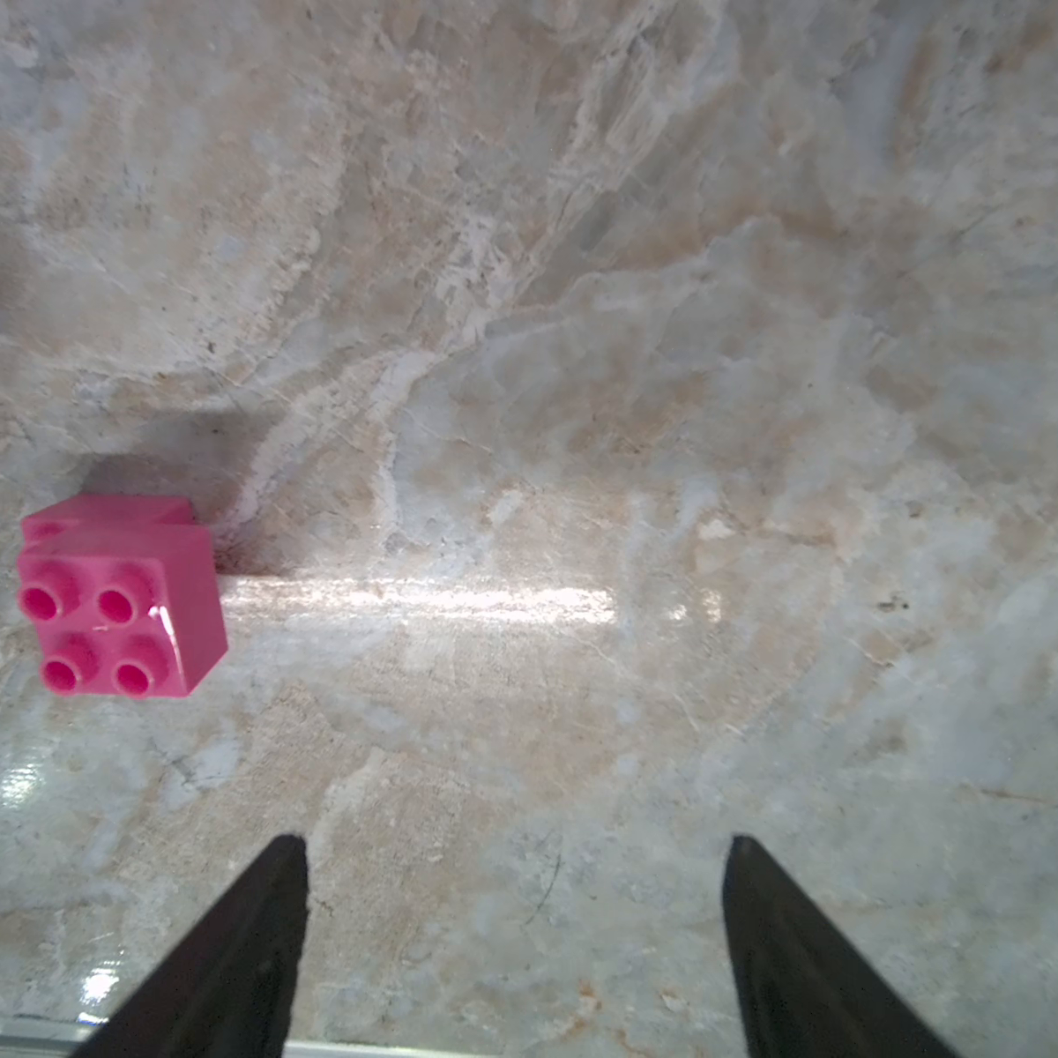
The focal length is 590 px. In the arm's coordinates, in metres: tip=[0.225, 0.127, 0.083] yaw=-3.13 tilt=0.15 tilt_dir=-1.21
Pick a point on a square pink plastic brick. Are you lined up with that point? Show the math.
Square pink plastic brick: at (117, 597)
Where the gripper would land: (544, 634)
Offset right in the picture ≈ -0.089 m
Offset up in the picture ≈ 0.025 m
Picture right, in the arm's axes = (cos(yaw), sin(yaw)) = (cos(-3.13), sin(-3.13)) = (-1.000, -0.012)
Picture up, in the arm's axes = (-sin(yaw), cos(yaw)) = (0.012, -1.000)
Move = offset right · picture right + offset up · picture up = -0.089 · (-1.000, -0.012) + 0.025 · (0.012, -1.000) = (0.089, -0.024) m
Goal = tip + move = (0.225, 0.127) + (0.089, -0.024) = (0.314, 0.103) m
Length of the move = √(0.089² + (-0.024)²) = 0.092 m
Lined up (within 0.02 m)? 0.092 ≥ 0.02, so no
